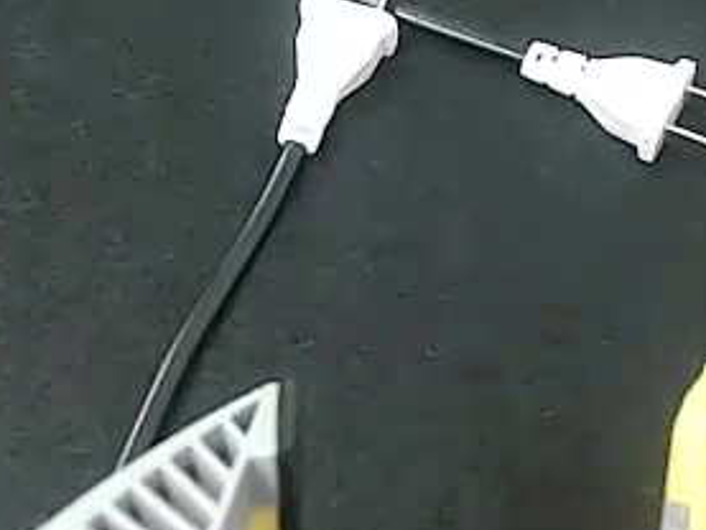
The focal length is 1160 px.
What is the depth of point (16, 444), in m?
0.226
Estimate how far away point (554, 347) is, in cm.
24.3
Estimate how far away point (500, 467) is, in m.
0.228
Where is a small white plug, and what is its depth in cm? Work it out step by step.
Location: (345, 36)
Opposite edges: (297, 51), (375, 64)
Apparent size = sqrt((375 - 297)**2 + (64 - 51)**2) = 79 px
Real size ~ 1.9 cm
Distance = focal length * real size / apparent size = 1160 * 1.9 / 79 = 27.9 cm
